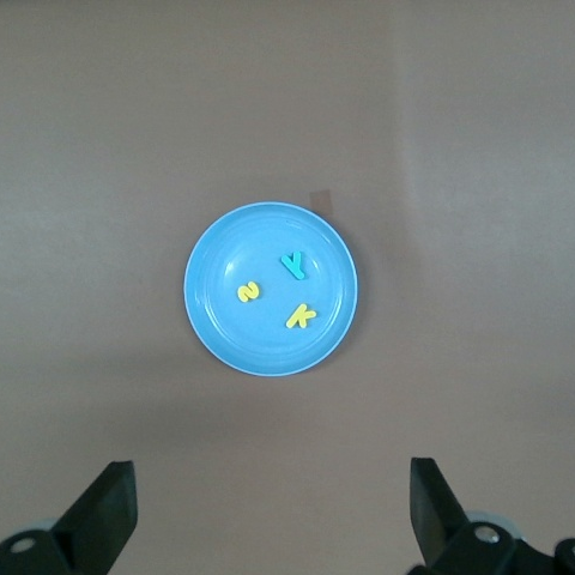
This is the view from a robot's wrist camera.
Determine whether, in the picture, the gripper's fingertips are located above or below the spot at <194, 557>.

Above.

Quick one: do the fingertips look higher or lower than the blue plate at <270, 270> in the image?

Lower.

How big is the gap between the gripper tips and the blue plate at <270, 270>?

~39.2 centimetres.

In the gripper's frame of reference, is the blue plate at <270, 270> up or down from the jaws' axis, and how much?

Up: 5.5 centimetres.

